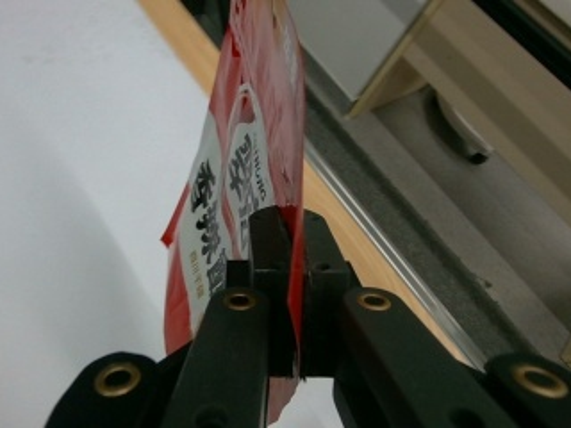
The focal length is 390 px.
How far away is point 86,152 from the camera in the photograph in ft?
1.29

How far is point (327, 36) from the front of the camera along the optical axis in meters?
1.51

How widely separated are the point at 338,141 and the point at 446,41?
18.69 inches

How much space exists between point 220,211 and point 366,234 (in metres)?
0.38

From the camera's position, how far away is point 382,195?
1458 mm

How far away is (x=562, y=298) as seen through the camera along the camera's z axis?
155.3 cm

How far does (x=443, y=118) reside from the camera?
6.152 feet

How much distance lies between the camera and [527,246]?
64.19 inches

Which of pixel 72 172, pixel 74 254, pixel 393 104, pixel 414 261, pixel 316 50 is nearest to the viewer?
pixel 74 254

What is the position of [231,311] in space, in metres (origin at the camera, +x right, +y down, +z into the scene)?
(-0.010, 0.017, 0.068)

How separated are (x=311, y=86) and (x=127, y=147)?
4.309ft

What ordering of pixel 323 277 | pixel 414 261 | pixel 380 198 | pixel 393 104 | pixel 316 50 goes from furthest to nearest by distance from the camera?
pixel 393 104, pixel 316 50, pixel 380 198, pixel 414 261, pixel 323 277

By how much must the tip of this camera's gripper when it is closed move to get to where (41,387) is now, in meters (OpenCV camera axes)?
(-0.185, 0.128, 0.167)

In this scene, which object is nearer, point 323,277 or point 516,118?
point 323,277

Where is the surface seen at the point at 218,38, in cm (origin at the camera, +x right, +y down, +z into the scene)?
(-27.0, -70.6, 153.2)

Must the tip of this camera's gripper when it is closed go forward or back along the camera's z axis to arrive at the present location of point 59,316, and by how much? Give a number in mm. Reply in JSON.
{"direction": "forward", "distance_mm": 196}

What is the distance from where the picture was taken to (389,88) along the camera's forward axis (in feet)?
5.33

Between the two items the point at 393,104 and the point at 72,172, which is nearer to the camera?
the point at 72,172

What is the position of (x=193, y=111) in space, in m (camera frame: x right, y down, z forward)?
(-0.117, -0.130, 0.483)

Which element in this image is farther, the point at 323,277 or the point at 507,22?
the point at 507,22

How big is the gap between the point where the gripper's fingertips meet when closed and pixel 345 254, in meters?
0.39

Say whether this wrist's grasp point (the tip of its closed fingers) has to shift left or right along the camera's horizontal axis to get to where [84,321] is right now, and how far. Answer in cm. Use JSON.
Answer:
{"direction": "left", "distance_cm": 16.9}

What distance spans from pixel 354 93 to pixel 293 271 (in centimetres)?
156.8

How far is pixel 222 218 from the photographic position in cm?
16.1

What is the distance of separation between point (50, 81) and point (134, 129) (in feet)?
0.37

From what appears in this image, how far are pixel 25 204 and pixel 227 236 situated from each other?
0.29 m

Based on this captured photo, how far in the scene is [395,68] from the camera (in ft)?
4.79
